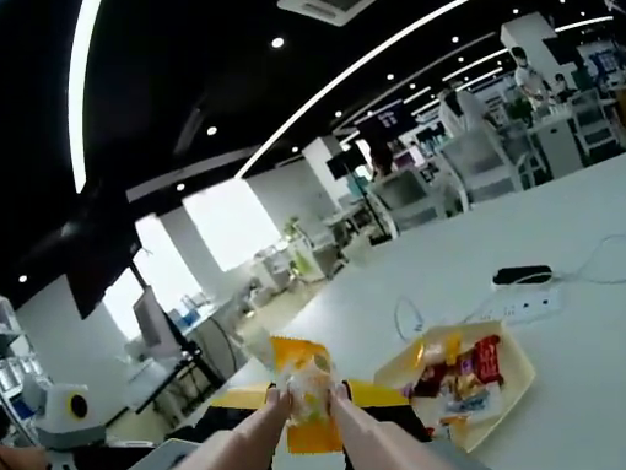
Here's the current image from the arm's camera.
Input: Need depth of pixel [334, 290] from the camera. Roughly is fine.
Output: 88 cm
Input: Estimate the real-world distance between pixel [127, 365] and pixel [242, 103]. Roughly is fine.
Output: 390 cm
Input: Pixel [203, 261] further away than pixel [242, 103]? (yes/no)
Output: yes
